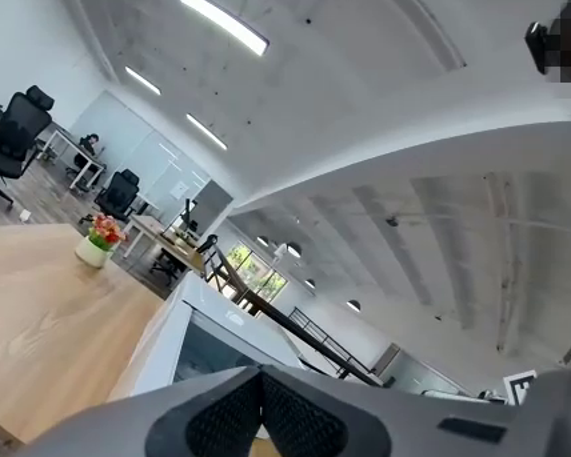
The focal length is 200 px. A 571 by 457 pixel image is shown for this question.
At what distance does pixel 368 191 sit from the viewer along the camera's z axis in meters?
3.637

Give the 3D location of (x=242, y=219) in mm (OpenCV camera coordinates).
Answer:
(-1399, -325, 6506)

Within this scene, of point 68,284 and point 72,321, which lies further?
point 68,284

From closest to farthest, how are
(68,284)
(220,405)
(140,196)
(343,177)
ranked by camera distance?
(220,405) < (68,284) < (343,177) < (140,196)

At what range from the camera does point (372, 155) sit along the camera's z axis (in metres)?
1.303

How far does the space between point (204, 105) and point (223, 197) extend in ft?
7.820

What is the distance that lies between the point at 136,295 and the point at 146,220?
1743 millimetres

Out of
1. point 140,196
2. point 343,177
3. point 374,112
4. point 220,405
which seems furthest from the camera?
point 140,196

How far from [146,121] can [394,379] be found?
10.231 metres

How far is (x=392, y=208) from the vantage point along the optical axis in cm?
353.2

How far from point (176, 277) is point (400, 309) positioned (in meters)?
6.226

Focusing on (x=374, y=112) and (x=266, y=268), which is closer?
(x=374, y=112)

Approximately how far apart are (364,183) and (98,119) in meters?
6.032

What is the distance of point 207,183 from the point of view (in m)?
5.060

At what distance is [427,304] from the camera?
4.737 m

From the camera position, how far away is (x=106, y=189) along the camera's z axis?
242.2cm

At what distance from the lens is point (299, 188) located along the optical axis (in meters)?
2.296

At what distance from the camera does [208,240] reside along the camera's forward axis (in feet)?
9.866

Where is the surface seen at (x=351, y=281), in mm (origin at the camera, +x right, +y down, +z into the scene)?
(2343, 1807, 6827)

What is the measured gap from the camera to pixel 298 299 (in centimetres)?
646.9

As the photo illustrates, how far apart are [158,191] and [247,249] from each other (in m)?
3.129

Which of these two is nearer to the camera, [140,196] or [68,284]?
[68,284]

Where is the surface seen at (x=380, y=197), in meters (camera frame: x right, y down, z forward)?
(1.700, -0.576, 3.557)
